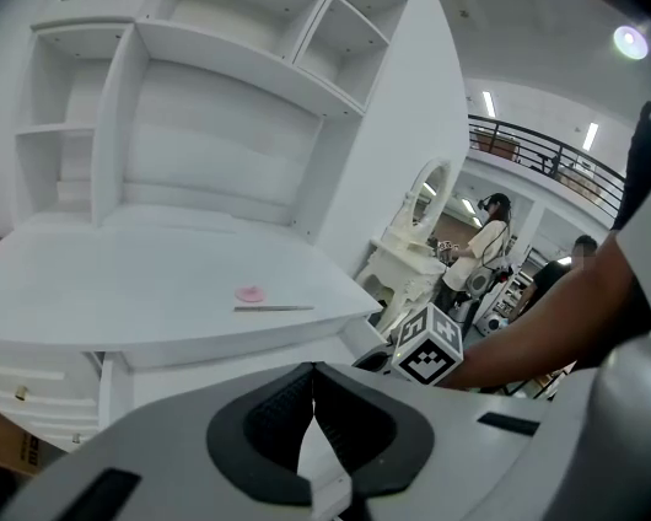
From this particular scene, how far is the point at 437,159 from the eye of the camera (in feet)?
4.316

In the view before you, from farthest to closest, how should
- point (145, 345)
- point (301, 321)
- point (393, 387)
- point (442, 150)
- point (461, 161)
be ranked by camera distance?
point (461, 161) → point (442, 150) → point (301, 321) → point (145, 345) → point (393, 387)

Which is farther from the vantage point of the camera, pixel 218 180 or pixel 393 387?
pixel 218 180

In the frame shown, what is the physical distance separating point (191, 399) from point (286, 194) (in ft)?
2.749

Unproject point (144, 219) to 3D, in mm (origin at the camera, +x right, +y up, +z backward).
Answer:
(-521, 129, -396)

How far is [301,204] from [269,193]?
147 millimetres

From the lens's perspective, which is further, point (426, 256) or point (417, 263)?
point (426, 256)

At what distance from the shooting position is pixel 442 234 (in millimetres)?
4584

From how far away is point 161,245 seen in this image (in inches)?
13.35

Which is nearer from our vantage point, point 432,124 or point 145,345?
point 145,345

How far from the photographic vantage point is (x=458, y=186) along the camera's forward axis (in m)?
4.086

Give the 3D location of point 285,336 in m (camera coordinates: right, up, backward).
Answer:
(-0.087, -0.167, -0.382)

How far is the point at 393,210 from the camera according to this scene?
1341 mm

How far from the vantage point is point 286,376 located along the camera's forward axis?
0.262ft

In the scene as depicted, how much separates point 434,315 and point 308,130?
0.815m

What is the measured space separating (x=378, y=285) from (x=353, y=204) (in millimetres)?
785

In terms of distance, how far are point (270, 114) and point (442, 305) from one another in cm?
178.8

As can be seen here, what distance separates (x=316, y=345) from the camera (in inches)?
17.73

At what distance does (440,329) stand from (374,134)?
1017mm

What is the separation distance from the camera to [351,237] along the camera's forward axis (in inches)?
47.70

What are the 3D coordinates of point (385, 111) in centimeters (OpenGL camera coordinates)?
(32.7, 79.6, -83.4)

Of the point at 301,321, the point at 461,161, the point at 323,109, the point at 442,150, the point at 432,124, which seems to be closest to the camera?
the point at 301,321

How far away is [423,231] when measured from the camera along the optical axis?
173.9 cm
